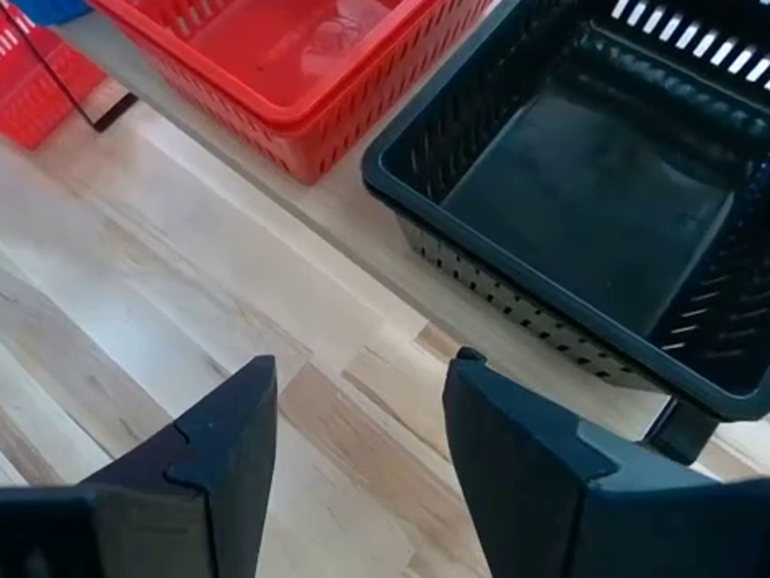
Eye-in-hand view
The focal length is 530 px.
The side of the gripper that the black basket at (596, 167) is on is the right.
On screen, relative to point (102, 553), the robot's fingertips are higher.
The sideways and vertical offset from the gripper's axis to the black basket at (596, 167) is 10 centimeters right and 3 centimeters up.
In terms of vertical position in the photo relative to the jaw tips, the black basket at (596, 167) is further up.
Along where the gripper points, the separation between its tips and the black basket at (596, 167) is 11 centimeters.
